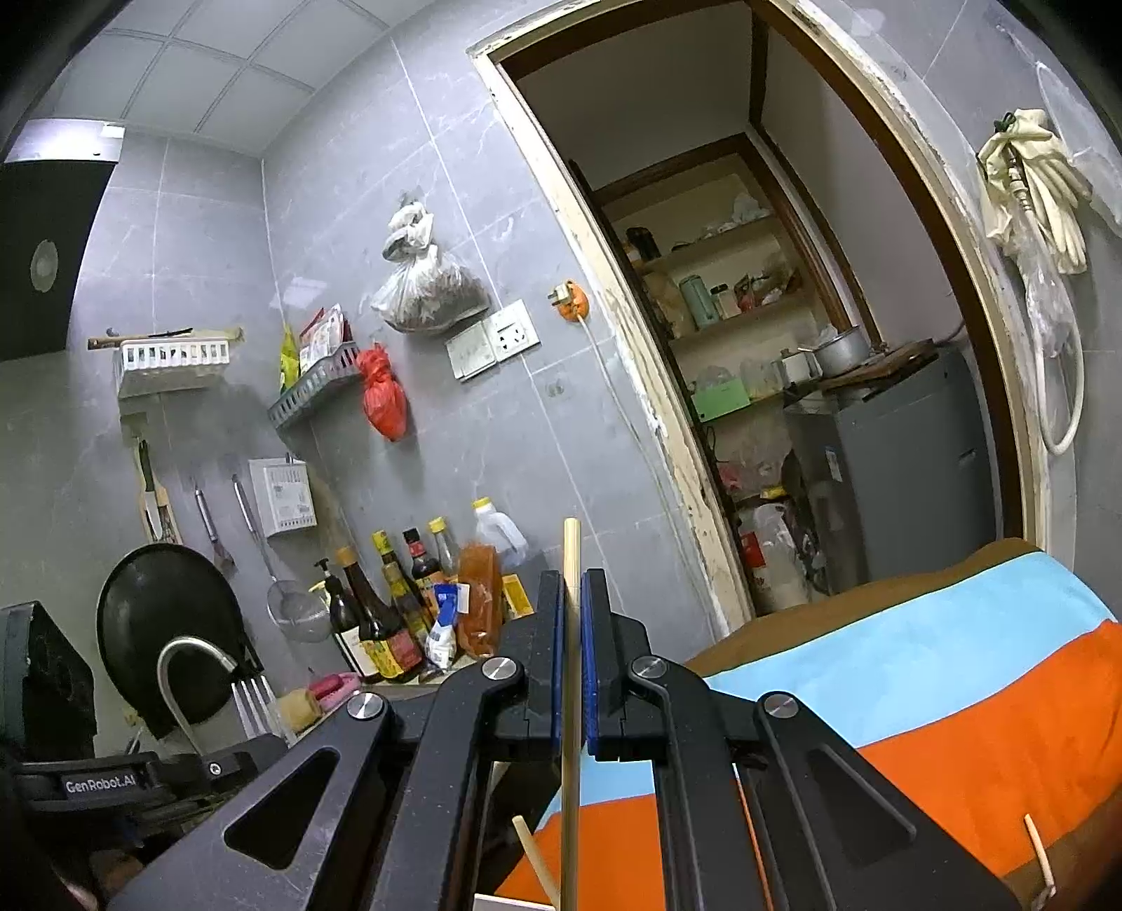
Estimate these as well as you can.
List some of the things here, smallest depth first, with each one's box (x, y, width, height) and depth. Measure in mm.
white plastic bag: [364, 203, 125, 131]; 656 mm
white plastic jug: [473, 497, 56, 78]; 723 mm
red plastic bag: [356, 343, 51, 98]; 753 mm
gray refrigerator: [785, 348, 211, 245]; 852 mm
metal pot: [799, 327, 72, 51]; 1122 mm
white plastic jug: [752, 503, 59, 110]; 1477 mm
green box: [691, 378, 59, 44]; 1726 mm

